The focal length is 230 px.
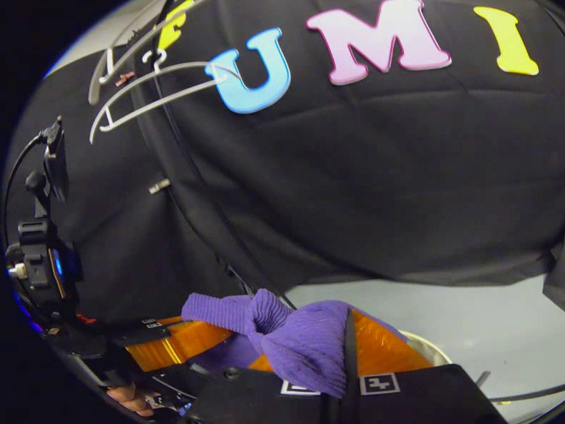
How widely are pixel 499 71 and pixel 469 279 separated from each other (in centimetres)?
98.8

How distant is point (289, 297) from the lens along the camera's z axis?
1.26 meters

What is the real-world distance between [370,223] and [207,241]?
0.80 metres

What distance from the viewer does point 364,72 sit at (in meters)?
0.48

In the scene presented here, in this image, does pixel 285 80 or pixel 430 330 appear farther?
pixel 430 330

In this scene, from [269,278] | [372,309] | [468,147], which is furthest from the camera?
[269,278]

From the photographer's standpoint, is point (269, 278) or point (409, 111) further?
point (269, 278)

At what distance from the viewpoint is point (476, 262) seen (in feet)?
2.31

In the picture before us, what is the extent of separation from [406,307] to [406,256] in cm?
32.9

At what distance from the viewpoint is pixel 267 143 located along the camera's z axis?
2.431 feet

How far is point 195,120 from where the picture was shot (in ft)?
2.62

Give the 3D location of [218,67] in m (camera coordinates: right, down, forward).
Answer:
(-0.253, -0.536, 0.609)

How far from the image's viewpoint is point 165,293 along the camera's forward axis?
38.41 inches

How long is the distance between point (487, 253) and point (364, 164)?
0.69 metres

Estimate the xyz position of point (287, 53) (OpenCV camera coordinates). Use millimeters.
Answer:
(-22, -514, 520)

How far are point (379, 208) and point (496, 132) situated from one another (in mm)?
491

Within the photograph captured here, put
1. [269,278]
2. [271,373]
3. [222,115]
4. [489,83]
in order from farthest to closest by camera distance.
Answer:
[269,278] → [222,115] → [489,83] → [271,373]

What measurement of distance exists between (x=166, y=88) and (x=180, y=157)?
367 millimetres

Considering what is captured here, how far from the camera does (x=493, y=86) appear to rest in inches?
12.61

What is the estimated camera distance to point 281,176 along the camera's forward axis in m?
0.80

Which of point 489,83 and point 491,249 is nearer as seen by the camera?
point 489,83

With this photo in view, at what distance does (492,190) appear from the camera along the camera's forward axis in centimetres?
50.7

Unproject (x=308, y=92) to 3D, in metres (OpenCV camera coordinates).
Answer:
(0.054, -0.389, 0.578)
